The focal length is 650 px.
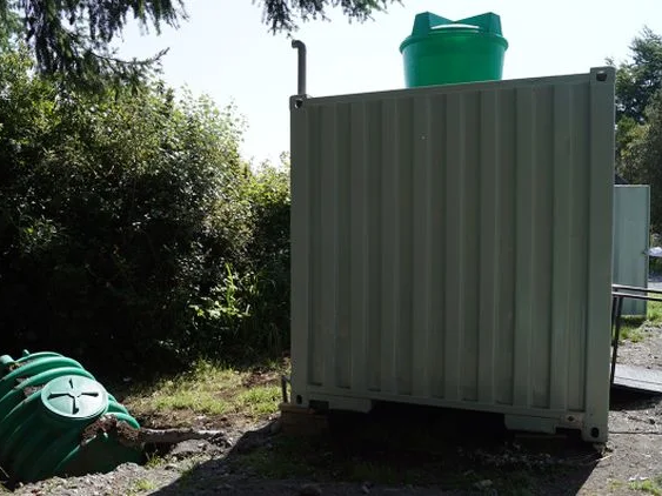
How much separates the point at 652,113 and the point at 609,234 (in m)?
25.9

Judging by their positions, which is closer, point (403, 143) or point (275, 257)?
point (403, 143)

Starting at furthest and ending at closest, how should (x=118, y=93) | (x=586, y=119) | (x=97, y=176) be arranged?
(x=97, y=176)
(x=118, y=93)
(x=586, y=119)

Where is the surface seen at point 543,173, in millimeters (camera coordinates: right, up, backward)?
(1200, 421, -3710)

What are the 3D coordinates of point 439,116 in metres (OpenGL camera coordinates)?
(0.65, 0.79, -3.94)

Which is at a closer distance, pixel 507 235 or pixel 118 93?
pixel 507 235

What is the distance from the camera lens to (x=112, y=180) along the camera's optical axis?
7.80 meters

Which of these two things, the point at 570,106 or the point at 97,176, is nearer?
the point at 570,106

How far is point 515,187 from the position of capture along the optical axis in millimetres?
3771

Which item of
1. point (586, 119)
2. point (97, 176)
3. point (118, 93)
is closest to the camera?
point (586, 119)

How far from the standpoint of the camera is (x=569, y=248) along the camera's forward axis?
12.0 ft

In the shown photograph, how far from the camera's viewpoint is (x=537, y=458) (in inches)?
150

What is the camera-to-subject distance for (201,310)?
7625 millimetres

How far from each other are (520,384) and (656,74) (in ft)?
136

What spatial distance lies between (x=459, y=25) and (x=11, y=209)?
5.34 meters

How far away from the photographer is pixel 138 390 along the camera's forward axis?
6.77 meters

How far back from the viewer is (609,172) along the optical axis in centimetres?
355

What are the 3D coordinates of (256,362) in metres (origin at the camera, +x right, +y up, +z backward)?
(-0.86, -1.32, -7.51)

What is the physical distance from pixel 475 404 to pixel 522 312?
0.63 meters

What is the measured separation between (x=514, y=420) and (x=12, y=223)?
5.87m

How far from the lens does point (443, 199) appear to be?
394 centimetres

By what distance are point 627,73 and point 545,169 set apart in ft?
137

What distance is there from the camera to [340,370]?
13.9 ft
